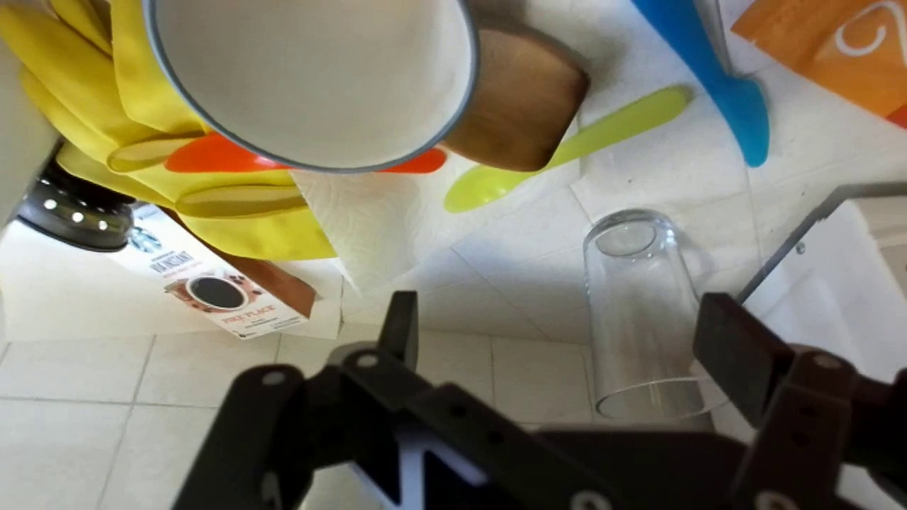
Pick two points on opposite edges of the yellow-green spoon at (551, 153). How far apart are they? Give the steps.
Real size ≈ 16.0 cm
Opposite edges: (444, 200), (692, 93)
Size in the image = √((692 - 444)² + (200 - 93)²) = 270 px
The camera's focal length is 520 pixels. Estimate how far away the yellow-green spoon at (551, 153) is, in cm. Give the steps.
Depth = focal length · real size / size in the image = 520 · 16.0 / 270 = 30.8 cm
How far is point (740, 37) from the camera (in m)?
0.26
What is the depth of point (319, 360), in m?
0.50
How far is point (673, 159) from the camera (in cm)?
33.5
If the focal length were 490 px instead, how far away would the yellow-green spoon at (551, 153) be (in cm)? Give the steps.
Depth = focal length · real size / size in the image = 490 · 16.0 / 270 = 29.0 cm
